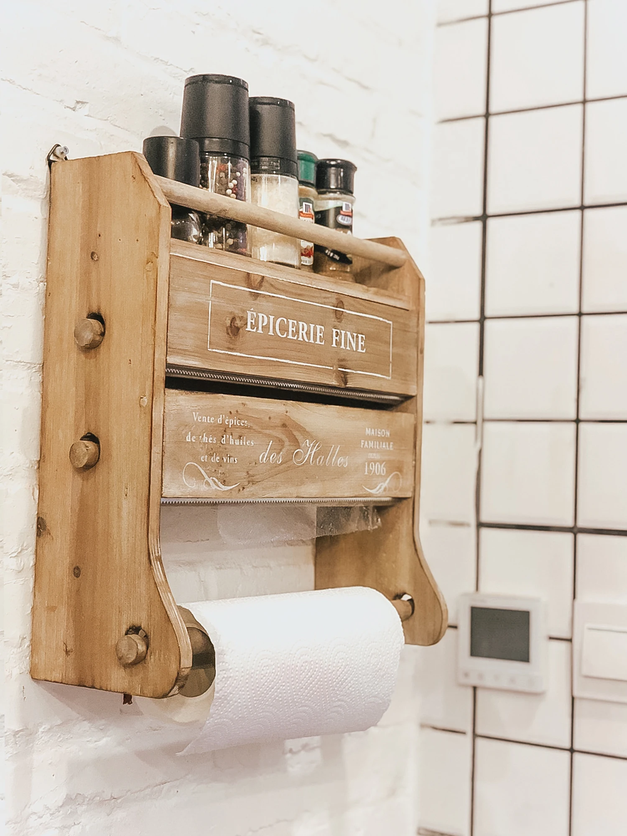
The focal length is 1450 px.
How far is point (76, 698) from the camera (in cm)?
126.4
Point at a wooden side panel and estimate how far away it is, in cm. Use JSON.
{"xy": [123, 420], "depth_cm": 118.8}
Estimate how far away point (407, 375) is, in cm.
146.5
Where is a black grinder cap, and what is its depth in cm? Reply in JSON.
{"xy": [216, 113], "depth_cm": 127.6}
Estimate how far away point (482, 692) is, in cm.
166.3
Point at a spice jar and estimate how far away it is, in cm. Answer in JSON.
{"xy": [220, 149], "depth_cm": 127.6}
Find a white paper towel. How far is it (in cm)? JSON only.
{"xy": [292, 667], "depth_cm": 127.0}
